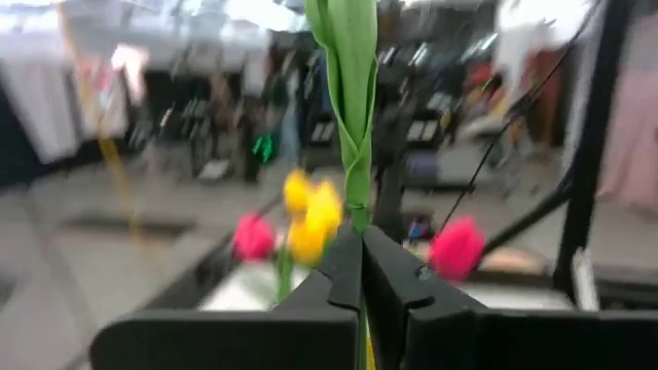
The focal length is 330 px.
* **3D distance between point (112, 35) and point (589, 106):** 5.95 metres
* **point (589, 106) camera range:** 0.57 metres
* **true distance point (561, 102) to point (13, 156):** 6.85 metres
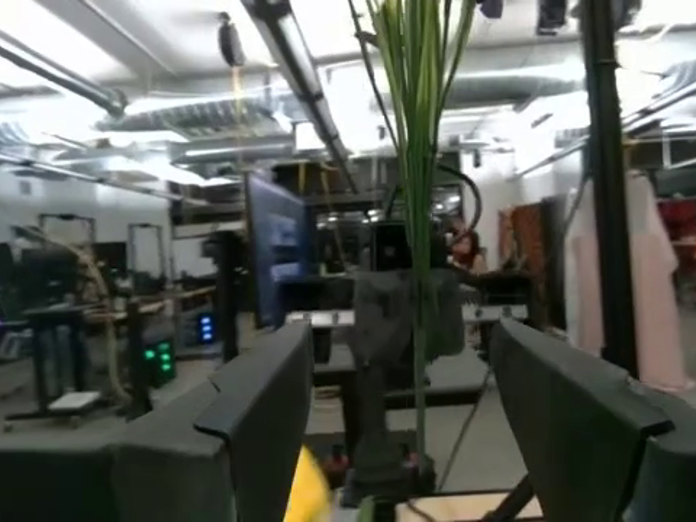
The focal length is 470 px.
* **3D distance between point (538, 409) and point (653, 52):** 4.54 metres
* **point (25, 373) camera range:** 5.29 metres
* **true distance point (502, 187) to point (73, 344):** 4.76 metres
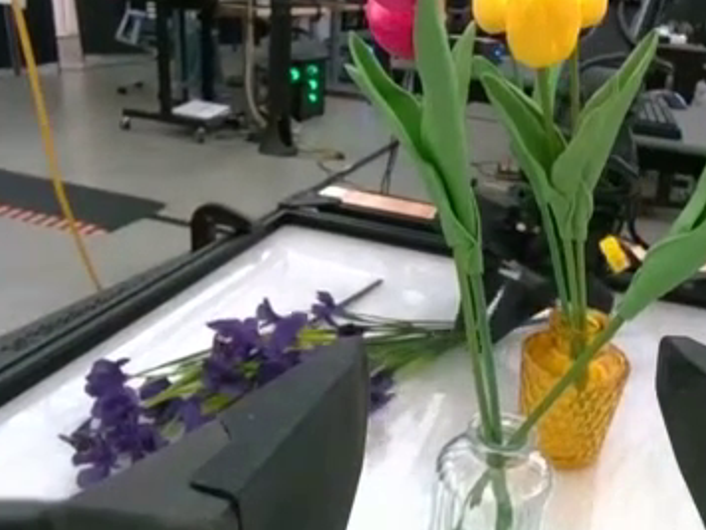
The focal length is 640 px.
* **3D distance between point (621, 88) and point (520, 495):** 0.21 metres
* **point (389, 397) camera range:** 0.49 metres
* **true distance point (389, 397) to point (328, 475):** 0.42 metres
